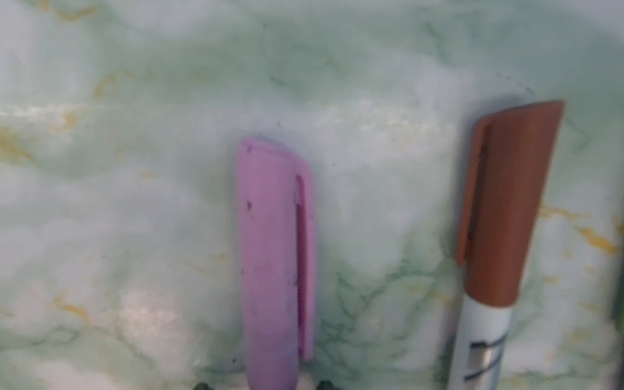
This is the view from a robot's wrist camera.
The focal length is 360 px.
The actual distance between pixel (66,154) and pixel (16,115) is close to 0.5in.
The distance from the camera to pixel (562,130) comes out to 3.6in.
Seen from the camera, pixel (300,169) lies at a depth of 3.2in.
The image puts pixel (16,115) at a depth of 2.8in.
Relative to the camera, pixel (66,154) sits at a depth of 2.9in.
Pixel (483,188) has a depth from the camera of 3.4in.
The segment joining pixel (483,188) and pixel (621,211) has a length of 1.4in.
